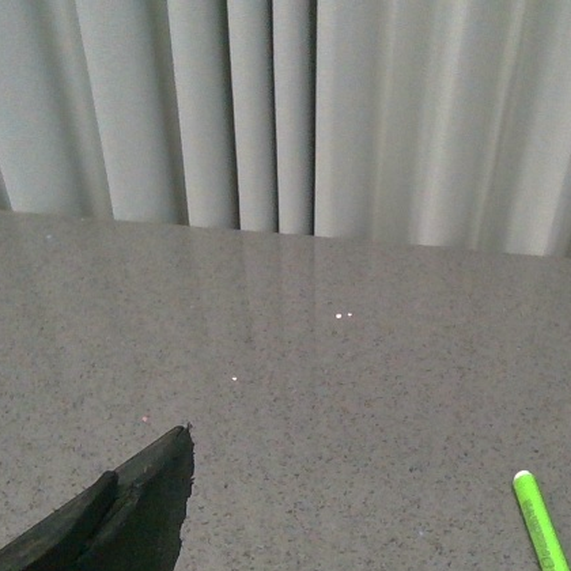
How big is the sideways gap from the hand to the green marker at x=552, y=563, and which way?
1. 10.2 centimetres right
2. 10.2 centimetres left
1. 10.2 centimetres right
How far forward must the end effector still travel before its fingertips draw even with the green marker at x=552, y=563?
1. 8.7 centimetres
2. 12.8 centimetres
2. 12.8 centimetres
